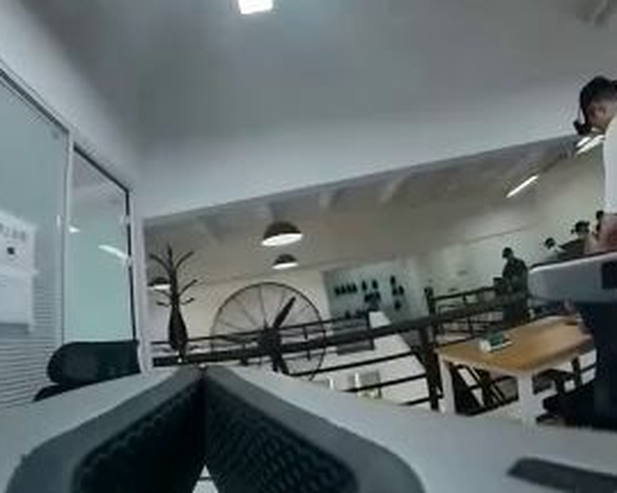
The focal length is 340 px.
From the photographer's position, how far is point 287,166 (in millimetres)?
2765

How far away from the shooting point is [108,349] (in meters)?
0.98

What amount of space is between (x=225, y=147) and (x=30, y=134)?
1.69 m

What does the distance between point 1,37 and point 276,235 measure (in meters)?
3.48

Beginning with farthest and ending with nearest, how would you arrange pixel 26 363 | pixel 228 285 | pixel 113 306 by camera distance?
pixel 228 285
pixel 113 306
pixel 26 363

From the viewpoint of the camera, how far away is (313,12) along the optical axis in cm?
265.9

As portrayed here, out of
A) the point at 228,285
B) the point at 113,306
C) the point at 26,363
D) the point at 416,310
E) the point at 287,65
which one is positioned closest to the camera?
the point at 26,363

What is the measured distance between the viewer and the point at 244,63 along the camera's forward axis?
9.610 feet

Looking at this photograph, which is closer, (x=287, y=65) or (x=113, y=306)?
(x=113, y=306)

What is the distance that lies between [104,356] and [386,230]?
5621mm

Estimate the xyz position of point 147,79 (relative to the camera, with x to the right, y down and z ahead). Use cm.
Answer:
(-149.2, -163.0, 283.8)

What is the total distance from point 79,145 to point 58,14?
0.88 metres

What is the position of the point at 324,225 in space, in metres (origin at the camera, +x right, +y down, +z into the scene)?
(0.280, -0.347, 6.046)

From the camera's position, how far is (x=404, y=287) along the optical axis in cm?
630.6

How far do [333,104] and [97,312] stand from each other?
2.47 metres

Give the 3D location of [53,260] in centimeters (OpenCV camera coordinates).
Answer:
(-118.3, 10.1, 135.1)

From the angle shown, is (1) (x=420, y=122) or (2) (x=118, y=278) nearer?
(2) (x=118, y=278)

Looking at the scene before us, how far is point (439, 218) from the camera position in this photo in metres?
6.34

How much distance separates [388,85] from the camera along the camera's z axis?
2.96 metres

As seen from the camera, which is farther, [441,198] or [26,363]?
[441,198]

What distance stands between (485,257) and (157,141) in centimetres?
600.0

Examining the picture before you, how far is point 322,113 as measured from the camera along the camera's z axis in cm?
287.3

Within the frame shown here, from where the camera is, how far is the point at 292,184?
273.4 centimetres
